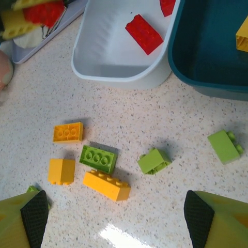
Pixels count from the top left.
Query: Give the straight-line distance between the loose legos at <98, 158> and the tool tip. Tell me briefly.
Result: Measured at the fingertips, my distance to the loose legos at <98, 158> is 23 cm.
